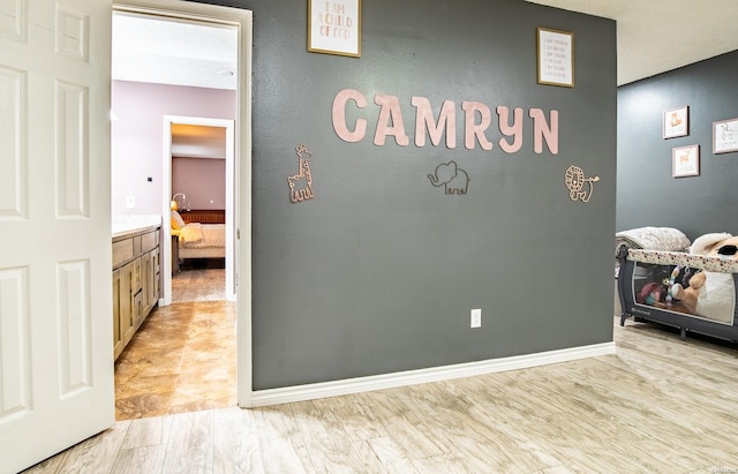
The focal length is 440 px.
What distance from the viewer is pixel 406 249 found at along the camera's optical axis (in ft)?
8.50

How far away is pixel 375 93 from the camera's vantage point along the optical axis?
2492 millimetres

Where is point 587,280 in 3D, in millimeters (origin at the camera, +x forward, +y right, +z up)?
(3115, 1531, -307)

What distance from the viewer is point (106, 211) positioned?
2.00 m

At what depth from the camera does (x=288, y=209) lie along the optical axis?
2.34m

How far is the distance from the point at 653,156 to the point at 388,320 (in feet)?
11.5

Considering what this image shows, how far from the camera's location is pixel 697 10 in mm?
2998

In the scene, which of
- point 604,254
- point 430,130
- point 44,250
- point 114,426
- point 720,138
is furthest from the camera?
point 720,138

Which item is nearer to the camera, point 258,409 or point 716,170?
point 258,409

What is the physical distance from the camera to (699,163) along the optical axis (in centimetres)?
398

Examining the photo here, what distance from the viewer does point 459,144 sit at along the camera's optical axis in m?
2.70

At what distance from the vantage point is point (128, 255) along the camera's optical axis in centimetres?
319

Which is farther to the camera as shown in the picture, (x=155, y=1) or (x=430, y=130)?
(x=430, y=130)

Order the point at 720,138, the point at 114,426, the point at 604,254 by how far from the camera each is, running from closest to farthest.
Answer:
the point at 114,426 < the point at 604,254 < the point at 720,138

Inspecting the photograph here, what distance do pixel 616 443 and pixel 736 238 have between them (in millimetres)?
2433

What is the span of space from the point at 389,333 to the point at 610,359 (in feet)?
5.48

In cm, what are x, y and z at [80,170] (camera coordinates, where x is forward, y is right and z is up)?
(189, -123, 28)

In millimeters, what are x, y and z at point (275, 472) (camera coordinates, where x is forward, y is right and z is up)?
(1724, -364, -912)

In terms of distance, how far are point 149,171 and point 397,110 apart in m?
3.36

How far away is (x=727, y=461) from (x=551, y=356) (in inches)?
48.6

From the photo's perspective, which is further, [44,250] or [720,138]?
[720,138]

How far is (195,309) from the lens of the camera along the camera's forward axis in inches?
182

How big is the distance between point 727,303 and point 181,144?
959cm
